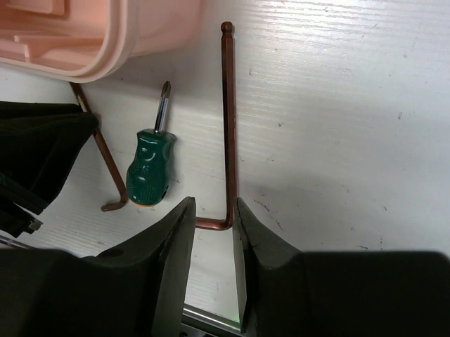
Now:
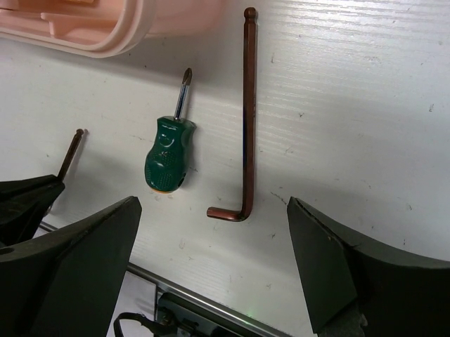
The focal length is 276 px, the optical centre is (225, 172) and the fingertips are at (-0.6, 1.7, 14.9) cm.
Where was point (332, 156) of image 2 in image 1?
[312, 163]
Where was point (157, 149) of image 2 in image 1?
[138, 164]
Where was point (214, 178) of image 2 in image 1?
[196, 189]
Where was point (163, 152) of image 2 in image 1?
[145, 166]
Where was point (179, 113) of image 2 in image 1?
[159, 126]
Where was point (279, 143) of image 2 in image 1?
[260, 153]
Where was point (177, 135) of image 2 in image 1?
[158, 148]
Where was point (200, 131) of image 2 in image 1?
[180, 143]
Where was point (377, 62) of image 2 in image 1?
[350, 74]
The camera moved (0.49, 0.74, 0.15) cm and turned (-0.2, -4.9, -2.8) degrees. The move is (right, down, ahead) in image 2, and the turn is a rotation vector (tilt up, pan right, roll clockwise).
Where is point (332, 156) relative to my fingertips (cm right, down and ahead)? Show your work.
Match in image 1: (312, 163)
Lens distortion: small
With the camera's turn undone = (312, 163) rotated by (0.2, 4.9, 2.8) degrees = (339, 167)
Disparity in y = 167 - 156 = 11 px
Pixels from centre = 167 - 172 = -5 px
Depth = (focal length · move down - pixels from centre · move ahead) / disparity = (276 · 0.74 - (-5) · 0.15) / 11 = (204.24 - (-0.75)) / 11 = 204.99 / 11 = 18.6 cm
Right of the camera = (x - centre x) · depth / focal length = (332 - 225) · 18.6 / 276 = 7.2 cm
Down from the camera = (y - centre y) · depth / focal length = (156 - 172) · 18.6 / 276 = -1.1 cm
From the fingertips = (right, down, depth) - fingertips = (7.2, -1.1, 18.6) - (-0.6, 1.7, 14.9) = (7.8, -2.8, 3.7) cm
Between the fingers? no
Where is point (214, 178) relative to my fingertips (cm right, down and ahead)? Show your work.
Match in image 1: (196, 189)
Lens distortion: small
With the camera's turn undone = (196, 189) rotated by (0.2, 4.9, 2.8) degrees = (219, 187)
Disparity in y = 187 - 178 = 9 px, too small to triangulate
Depth ≈ 23.4 cm
Right of the camera = (x - centre x) · depth / focal length = (214 - 225) · 23.4 / 276 = -0.9 cm
Down from the camera = (y - centre y) · depth / focal length = (178 - 172) · 23.4 / 276 = 0.5 cm
From the fingertips = (right, down, depth) - fingertips = (-0.9, 0.5, 23.4) - (-0.6, 1.7, 14.9) = (-0.3, -1.2, 8.5) cm
Between the fingers? no
